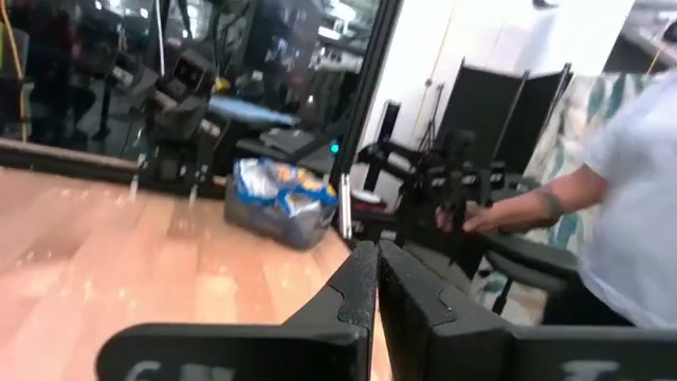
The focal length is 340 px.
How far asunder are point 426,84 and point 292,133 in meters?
2.304

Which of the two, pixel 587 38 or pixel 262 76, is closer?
pixel 262 76

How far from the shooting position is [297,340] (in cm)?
3.5

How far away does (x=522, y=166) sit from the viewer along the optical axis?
252.5 centimetres

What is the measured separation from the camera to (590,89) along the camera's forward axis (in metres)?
2.146

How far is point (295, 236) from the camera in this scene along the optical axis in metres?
0.600

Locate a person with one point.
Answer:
(624, 212)

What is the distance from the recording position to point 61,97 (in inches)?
105.96

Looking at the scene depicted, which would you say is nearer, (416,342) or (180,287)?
(416,342)

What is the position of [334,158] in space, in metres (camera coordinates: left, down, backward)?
(0.016, -0.086, -0.823)

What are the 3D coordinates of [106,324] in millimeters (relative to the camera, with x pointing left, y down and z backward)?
(228, 126, -328)

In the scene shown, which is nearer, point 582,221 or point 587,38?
point 582,221

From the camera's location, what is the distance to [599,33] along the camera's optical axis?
2.676 meters

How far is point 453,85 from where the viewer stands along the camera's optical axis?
3.184 meters

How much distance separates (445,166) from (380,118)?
97.01 inches

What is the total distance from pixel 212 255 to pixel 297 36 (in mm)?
984

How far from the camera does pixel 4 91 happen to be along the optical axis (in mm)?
1717

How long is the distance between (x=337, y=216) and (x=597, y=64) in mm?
2965
